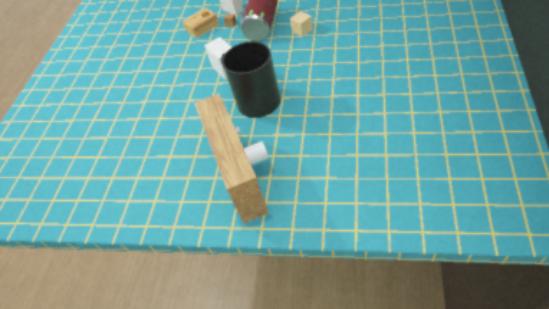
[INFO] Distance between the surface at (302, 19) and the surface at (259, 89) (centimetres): 26.5
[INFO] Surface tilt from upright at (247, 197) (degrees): 0
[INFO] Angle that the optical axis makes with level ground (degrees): 49
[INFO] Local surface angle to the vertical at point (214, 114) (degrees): 90
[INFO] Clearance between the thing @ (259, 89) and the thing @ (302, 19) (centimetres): 17.0
